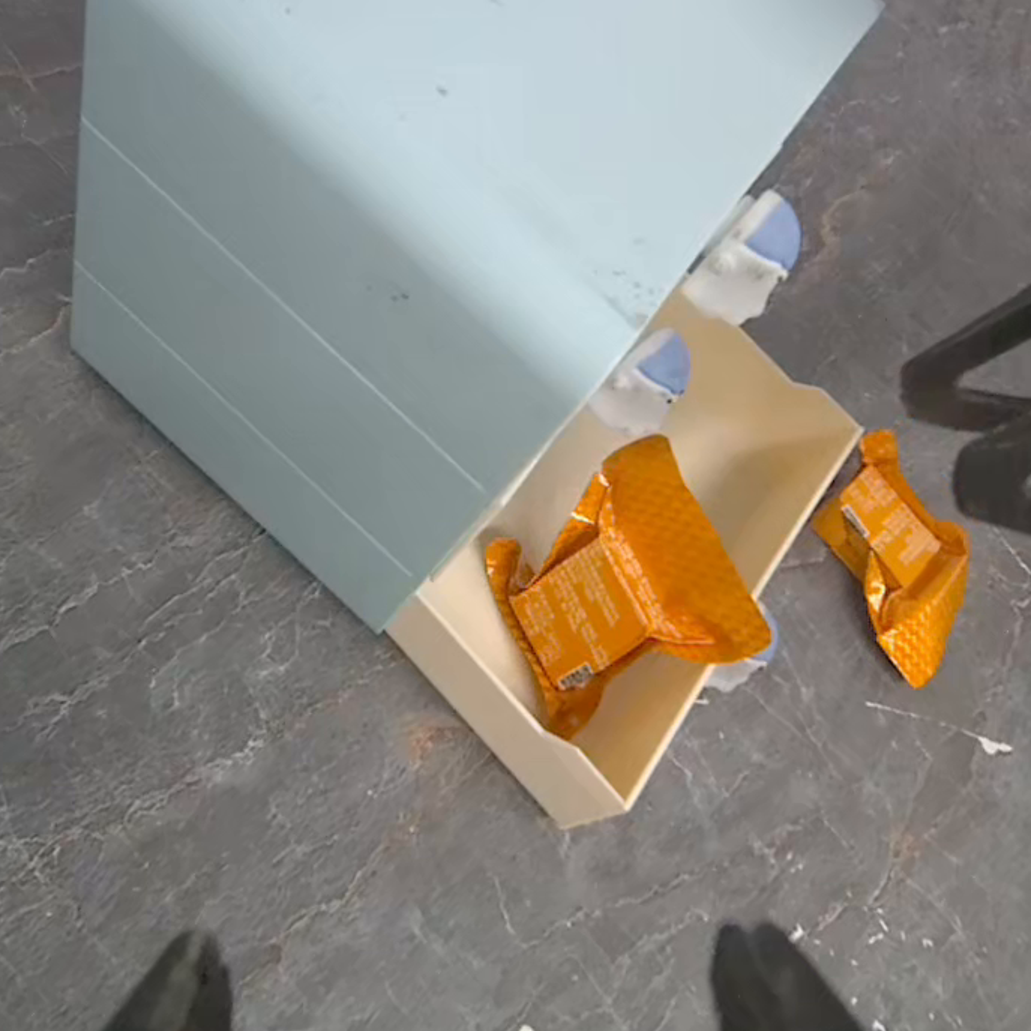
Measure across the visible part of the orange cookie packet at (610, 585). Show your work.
Physical size ≈ 7.5 cm
Opposite edges: (511, 630), (719, 537)
Size in pixels = sqrt((719 - 511)^2 + (630 - 537)^2) = 228 px
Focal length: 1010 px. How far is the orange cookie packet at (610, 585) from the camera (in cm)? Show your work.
Distance = focal length * physical size / size in pixels = 1010 * 7.5 / 228 = 33.2 cm
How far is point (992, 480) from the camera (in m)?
0.228
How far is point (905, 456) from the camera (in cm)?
44.3
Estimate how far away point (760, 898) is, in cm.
32.9
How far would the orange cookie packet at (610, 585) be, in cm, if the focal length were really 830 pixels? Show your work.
Distance = focal length * physical size / size in pixels = 830 * 7.5 / 228 = 27.3 cm
